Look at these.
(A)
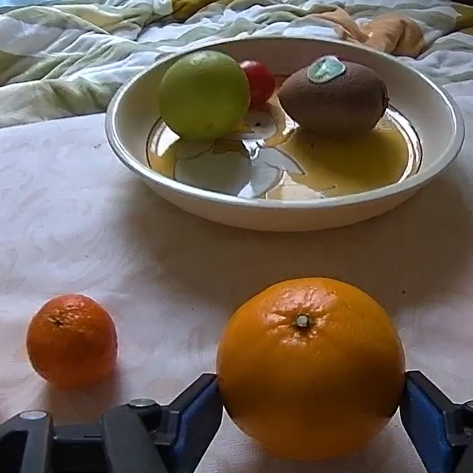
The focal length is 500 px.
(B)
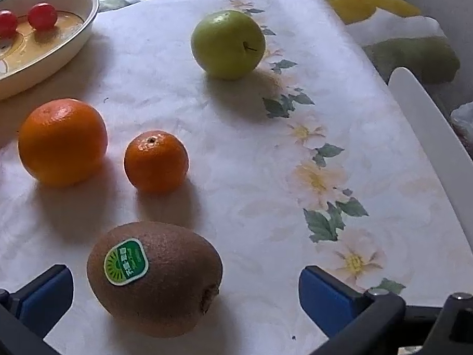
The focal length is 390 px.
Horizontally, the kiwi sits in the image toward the left.
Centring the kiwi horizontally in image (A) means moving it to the left.
